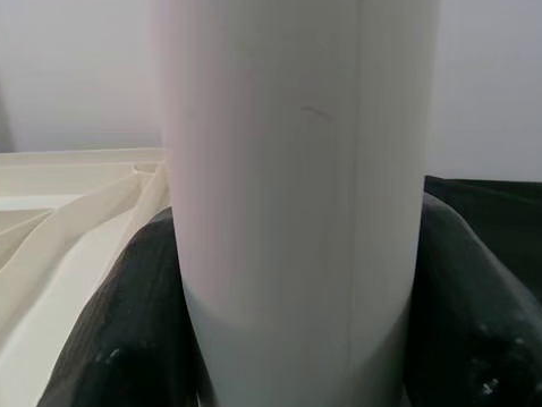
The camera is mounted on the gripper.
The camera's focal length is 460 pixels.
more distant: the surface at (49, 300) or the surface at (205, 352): The surface at (49, 300).
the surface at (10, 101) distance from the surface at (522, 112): 61 centimetres.
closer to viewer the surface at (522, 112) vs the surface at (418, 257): The surface at (418, 257).
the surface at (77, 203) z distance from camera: 40 centimetres.
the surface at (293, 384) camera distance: 6 centimetres.
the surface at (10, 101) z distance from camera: 59 centimetres.
